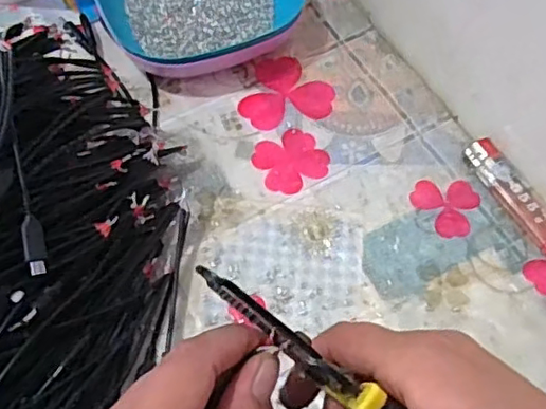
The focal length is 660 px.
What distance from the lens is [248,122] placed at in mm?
440

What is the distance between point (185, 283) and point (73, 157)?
0.10 metres

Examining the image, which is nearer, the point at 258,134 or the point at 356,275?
the point at 356,275

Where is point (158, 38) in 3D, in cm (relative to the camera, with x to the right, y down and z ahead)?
(-8.0, -11.5, 45.6)

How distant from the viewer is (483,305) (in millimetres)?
382

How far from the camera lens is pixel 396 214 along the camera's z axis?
0.41 metres

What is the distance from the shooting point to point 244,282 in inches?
15.13

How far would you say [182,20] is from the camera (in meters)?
0.46

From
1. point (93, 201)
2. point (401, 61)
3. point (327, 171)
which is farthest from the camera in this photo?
point (401, 61)

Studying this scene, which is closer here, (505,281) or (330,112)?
(505,281)

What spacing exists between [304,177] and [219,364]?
0.21m

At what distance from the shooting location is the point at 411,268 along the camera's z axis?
393 mm

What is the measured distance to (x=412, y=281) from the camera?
0.39m

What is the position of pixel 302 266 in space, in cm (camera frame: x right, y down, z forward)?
(1.7, 3.7, 39.2)

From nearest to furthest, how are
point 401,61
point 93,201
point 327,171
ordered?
point 93,201 → point 327,171 → point 401,61

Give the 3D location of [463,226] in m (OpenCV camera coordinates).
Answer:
(0.118, 0.014, 0.410)

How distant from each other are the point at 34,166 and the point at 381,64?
25.1 centimetres

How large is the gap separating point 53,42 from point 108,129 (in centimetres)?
6.9

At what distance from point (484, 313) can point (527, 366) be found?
0.04 metres

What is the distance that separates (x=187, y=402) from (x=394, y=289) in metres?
0.20

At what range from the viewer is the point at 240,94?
0.45 m

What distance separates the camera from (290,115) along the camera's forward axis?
44.4 centimetres

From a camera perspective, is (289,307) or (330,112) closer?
(289,307)
